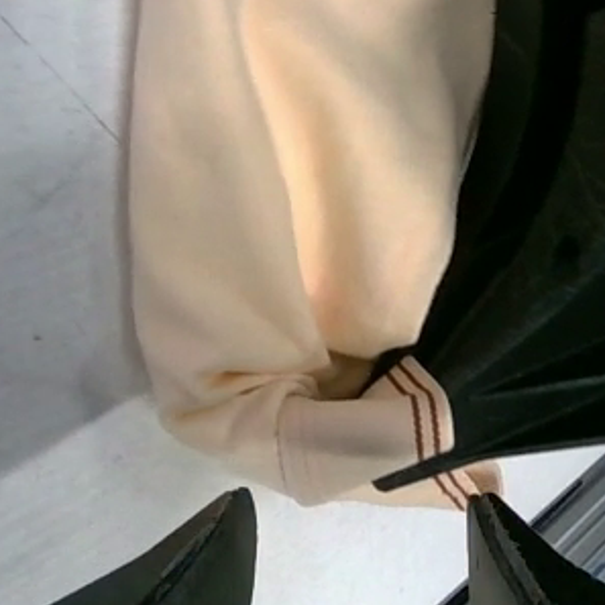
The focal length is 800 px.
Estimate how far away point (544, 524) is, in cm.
38.6
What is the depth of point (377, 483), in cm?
18.6
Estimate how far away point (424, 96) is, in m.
0.16
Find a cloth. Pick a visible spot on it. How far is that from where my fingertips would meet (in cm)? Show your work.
Where the fingertips would meet: at (364, 507), depth: about 14.9 cm
Cloth: at (316, 47), depth: about 14.8 cm
Forward = object depth - fingertip depth = 14.8 - 14.9 = -0.1 cm
Right of the fingertips: about -0.9 cm
Down from the fingertips: about -8.5 cm
Distance = sqrt(forward^2 + right^2 + down^2) = sqrt((-0.1)^2 + (-0.9)^2 + (-8.5)^2) = 8.5 cm
